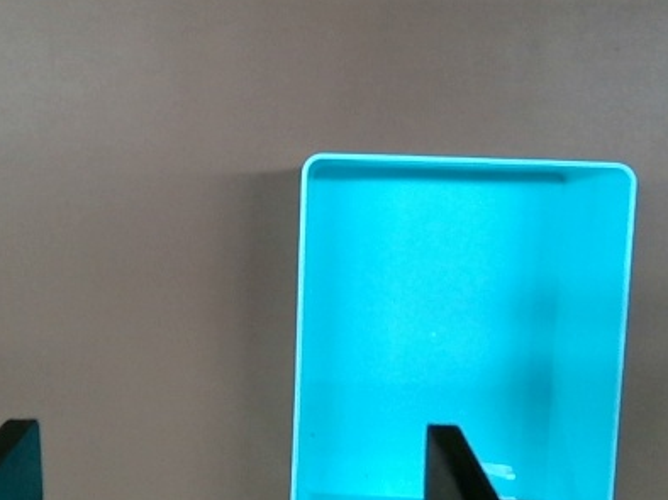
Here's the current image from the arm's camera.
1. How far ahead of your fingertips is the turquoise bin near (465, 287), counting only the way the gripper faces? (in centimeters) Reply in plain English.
The forward offset of the turquoise bin near (465, 287) from the gripper's fingertips along the gripper's pointing direction is 40.7cm.
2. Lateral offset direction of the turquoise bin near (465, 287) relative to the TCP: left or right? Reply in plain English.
In the photo, the turquoise bin near (465, 287) is found to the right of the gripper.
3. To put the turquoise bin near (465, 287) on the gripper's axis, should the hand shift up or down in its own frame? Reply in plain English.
In the gripper's own frame, pointing straight at the turquoise bin near (465, 287) requires the gripper to move down.
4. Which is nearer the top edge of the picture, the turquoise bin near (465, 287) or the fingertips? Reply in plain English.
The turquoise bin near (465, 287) is nearer the top of the picture than the fingertips.
